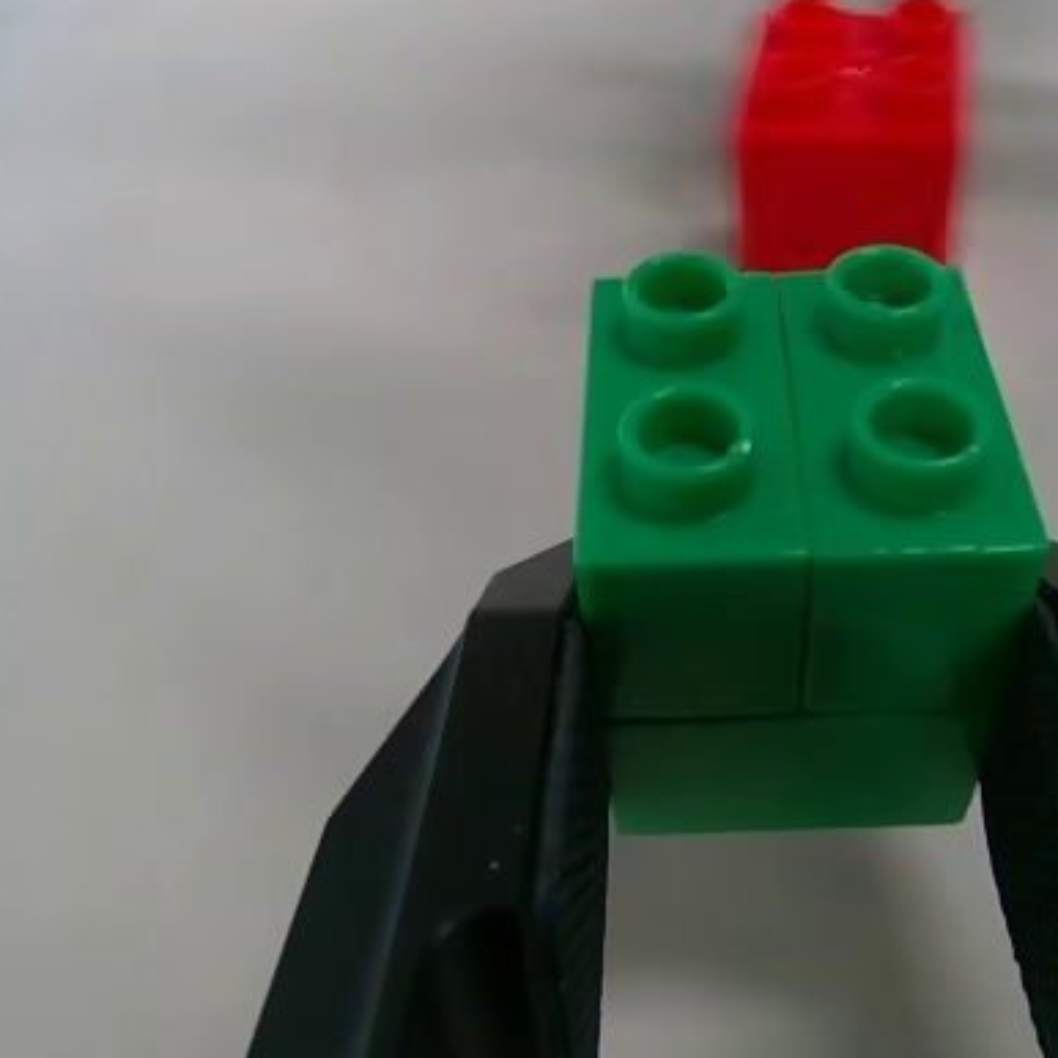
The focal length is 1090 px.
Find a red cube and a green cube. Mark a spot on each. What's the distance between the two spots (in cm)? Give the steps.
Red cube: at (848, 111), depth ≈ 14.1 cm
Green cube: at (818, 483), depth ≈ 7.9 cm
Difference across the image ≈ 5.2 cm
Depth difference = 14.1 − 7.9 = 6.2 cm
Total distance = √(difference across the image² + depth difference²) = √(5.2² + 6.2²) = 8.1 cm
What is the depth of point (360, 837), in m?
0.064
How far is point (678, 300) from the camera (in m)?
0.095
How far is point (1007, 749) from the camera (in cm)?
8.3
